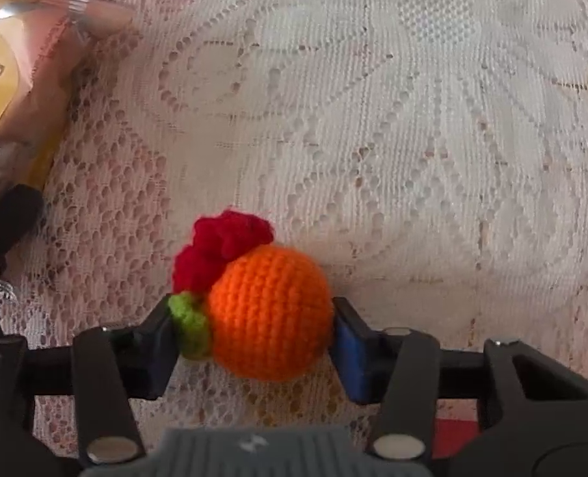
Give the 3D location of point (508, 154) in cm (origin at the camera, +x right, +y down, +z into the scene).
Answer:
(8.4, -3.1, 17.6)

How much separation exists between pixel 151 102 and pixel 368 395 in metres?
0.130

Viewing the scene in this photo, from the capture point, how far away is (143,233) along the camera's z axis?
17.2 cm

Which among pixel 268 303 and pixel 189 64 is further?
pixel 189 64

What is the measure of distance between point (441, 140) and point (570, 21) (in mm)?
92

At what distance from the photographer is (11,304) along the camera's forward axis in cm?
16.9

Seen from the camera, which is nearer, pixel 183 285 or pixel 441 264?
pixel 183 285

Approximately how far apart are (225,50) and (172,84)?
24 millimetres

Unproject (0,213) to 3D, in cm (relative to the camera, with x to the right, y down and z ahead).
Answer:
(-8.8, -0.6, 12.8)

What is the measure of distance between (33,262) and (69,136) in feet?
0.168

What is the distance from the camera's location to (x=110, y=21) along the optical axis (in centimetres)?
15.4

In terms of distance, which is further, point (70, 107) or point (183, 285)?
point (70, 107)

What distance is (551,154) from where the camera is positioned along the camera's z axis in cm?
17.7

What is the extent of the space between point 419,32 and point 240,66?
0.072 meters

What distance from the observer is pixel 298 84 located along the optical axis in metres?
0.175

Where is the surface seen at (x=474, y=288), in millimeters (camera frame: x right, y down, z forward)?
(67, 20, 174)

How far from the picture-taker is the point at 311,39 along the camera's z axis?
175 mm

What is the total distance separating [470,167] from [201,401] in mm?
132

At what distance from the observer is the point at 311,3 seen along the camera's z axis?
17.6cm

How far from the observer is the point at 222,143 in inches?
6.82

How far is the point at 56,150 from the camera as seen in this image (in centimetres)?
17.0
